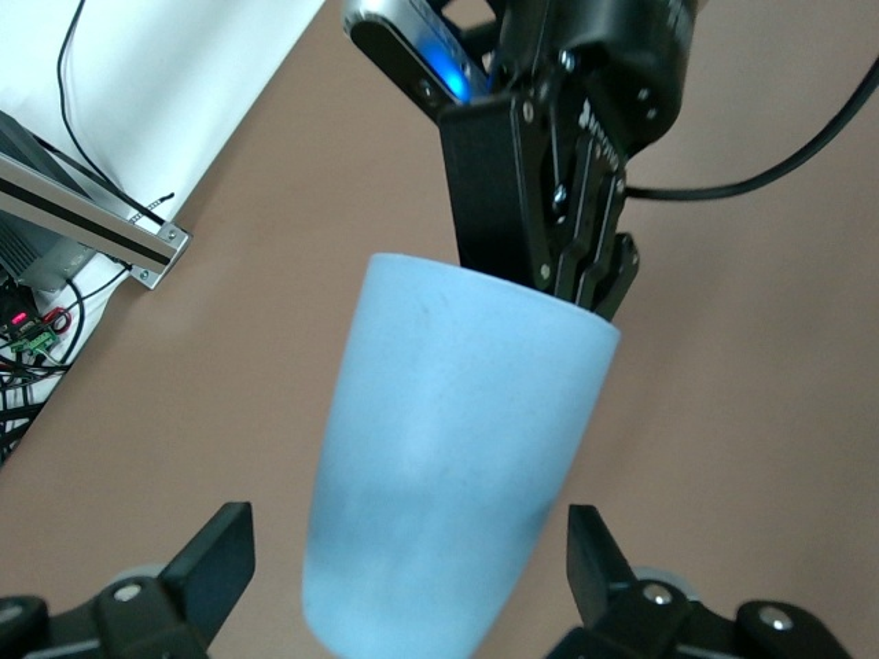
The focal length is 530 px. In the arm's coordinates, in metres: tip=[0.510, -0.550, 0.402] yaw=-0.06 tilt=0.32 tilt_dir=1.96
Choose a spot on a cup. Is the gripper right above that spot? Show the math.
Cup: pixel (455, 455)
Where the gripper would land: (410, 536)
Gap right in the image: about 0.015 m
Gap up in the image: about 0.024 m
Image right, in the arm's axes = (cos(yaw), sin(yaw)) = (cos(-0.06), sin(-0.06)) = (0.998, -0.060)
Image up, in the arm's axes = (-sin(yaw), cos(yaw)) = (0.060, 0.998)
Move = gap right * image right + gap up * image up = 0.015 * (0.998, -0.060) + 0.024 * (0.060, 0.998) = (0.016, 0.023) m
Goal = tip + move = (0.510, -0.550) + (0.016, 0.023) = (0.526, -0.527) m
Distance to move = sqrt(0.016^2 + 0.023^2) = 0.028 m
Lined up (within 0.02 m)? 0.028 >= 0.02, so no
